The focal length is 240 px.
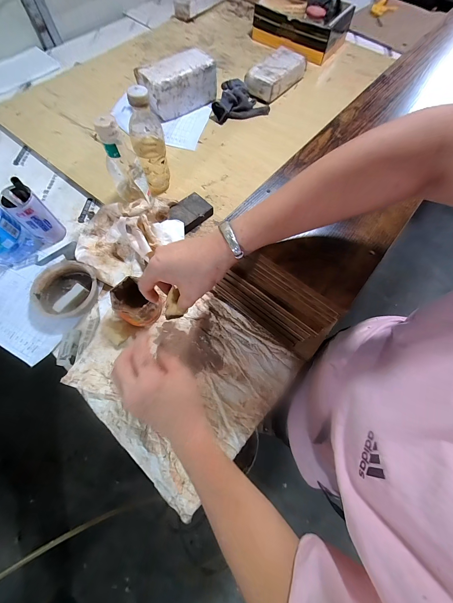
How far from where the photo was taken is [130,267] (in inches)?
21.33

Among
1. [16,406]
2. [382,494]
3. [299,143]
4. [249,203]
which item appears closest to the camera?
[382,494]

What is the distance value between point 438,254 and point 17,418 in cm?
255.7

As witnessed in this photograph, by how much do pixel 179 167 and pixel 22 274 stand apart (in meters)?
0.476

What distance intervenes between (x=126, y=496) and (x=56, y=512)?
312 mm

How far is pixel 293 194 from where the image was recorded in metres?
0.243

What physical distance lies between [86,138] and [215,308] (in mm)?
656

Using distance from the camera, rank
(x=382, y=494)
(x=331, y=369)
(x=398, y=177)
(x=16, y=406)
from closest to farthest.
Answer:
(x=382, y=494) < (x=398, y=177) < (x=331, y=369) < (x=16, y=406)

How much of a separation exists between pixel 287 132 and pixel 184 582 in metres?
1.799

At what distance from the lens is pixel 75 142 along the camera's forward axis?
0.716m

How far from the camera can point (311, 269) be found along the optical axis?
1.027ft

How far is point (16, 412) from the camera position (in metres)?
1.224

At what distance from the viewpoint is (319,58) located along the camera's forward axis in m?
0.904

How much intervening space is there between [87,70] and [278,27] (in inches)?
28.94

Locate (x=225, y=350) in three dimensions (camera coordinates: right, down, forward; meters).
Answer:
(-0.002, 0.099, 0.491)

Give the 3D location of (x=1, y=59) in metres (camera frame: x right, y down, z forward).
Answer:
(-0.809, -0.870, 0.878)

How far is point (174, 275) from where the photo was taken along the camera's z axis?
11.23 inches

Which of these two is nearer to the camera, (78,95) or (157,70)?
(157,70)

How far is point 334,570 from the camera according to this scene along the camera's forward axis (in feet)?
0.695

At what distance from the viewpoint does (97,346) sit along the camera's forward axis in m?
0.496

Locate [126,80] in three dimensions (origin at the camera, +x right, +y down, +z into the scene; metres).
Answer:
(-0.350, -0.772, 0.852)

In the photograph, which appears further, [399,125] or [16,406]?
[16,406]
